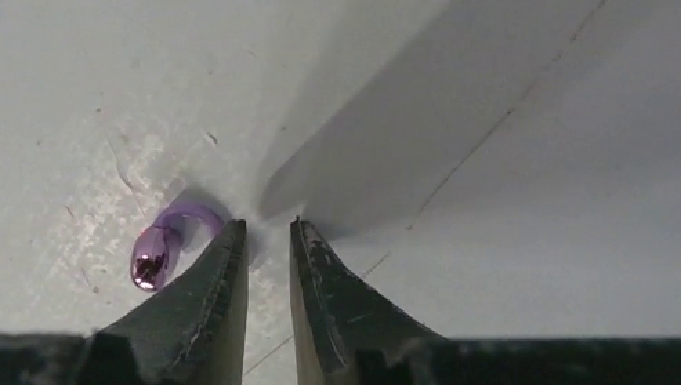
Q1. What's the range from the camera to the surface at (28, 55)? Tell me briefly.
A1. Roughly 5.7 inches from the viewpoint.

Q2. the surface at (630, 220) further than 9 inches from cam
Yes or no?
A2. no

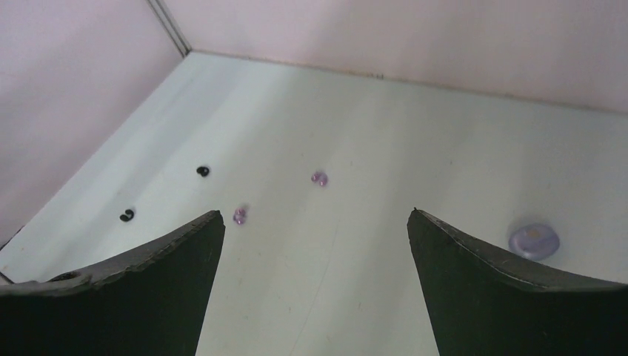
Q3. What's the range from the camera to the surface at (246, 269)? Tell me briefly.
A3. Roughly 20.9 inches from the viewpoint.

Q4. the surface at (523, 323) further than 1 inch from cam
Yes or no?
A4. yes

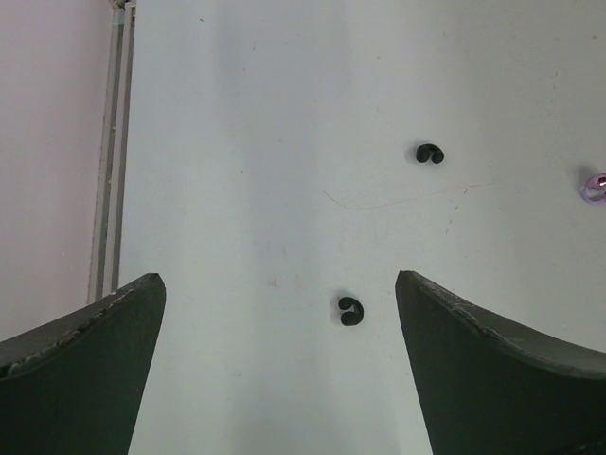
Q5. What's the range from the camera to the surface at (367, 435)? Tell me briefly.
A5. Roughly 13.8 inches from the viewpoint.

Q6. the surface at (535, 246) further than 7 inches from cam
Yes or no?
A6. yes

